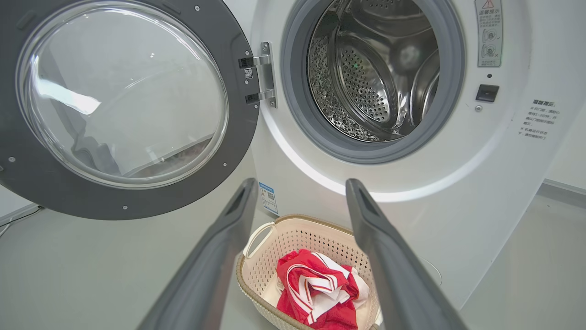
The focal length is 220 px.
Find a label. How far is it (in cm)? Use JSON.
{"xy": [489, 12], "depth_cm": 24.6}
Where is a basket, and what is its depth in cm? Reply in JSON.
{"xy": [300, 232], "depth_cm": 58.1}
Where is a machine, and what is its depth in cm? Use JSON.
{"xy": [415, 95], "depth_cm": 65.3}
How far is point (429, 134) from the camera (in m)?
0.35
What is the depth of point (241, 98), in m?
0.46
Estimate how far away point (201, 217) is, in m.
0.82
